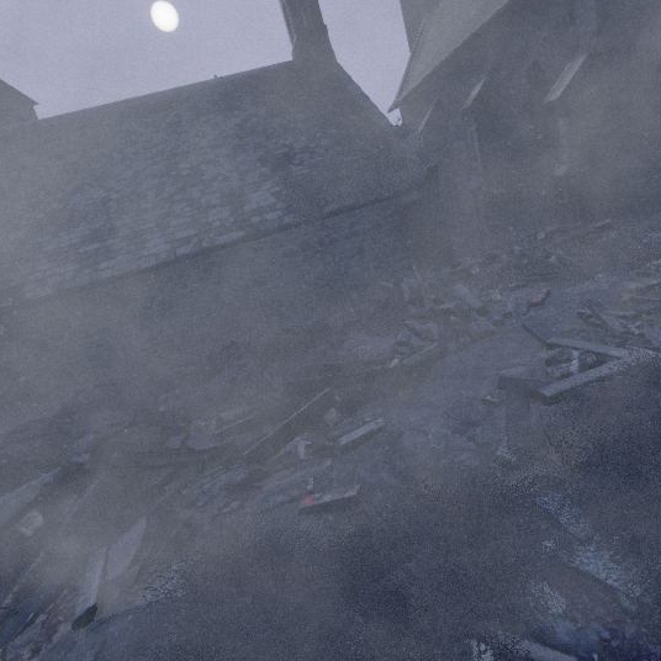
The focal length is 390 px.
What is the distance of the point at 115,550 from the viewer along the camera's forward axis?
4.53 metres

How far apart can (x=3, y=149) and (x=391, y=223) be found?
47.1 feet

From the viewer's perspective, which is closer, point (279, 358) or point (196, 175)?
point (279, 358)

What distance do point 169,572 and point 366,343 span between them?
490cm

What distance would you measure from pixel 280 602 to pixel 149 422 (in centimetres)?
402

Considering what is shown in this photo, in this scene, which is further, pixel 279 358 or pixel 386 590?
pixel 279 358

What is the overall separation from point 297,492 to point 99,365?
9.32 meters

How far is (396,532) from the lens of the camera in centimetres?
317

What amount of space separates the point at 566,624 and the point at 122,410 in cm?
805

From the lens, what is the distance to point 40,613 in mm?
4080

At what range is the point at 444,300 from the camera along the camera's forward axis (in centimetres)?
792

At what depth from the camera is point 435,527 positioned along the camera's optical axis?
10.1 ft

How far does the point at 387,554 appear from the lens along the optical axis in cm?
307

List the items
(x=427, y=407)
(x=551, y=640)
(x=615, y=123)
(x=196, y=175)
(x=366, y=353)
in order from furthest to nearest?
(x=196, y=175) > (x=615, y=123) > (x=366, y=353) > (x=427, y=407) > (x=551, y=640)

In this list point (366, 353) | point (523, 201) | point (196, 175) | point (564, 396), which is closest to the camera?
point (564, 396)

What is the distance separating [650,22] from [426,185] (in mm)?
6055

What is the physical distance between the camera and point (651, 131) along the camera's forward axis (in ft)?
29.3

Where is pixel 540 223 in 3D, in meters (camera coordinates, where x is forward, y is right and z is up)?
(13.37, 7.49, 3.81)

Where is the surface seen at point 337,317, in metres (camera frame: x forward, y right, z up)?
(9.61, 0.19, 0.34)

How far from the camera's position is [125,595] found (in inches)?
157

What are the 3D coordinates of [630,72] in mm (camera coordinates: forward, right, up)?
(8884, 7386, 6355)

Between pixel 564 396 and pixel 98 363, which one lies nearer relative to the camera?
pixel 564 396

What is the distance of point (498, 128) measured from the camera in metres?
13.5
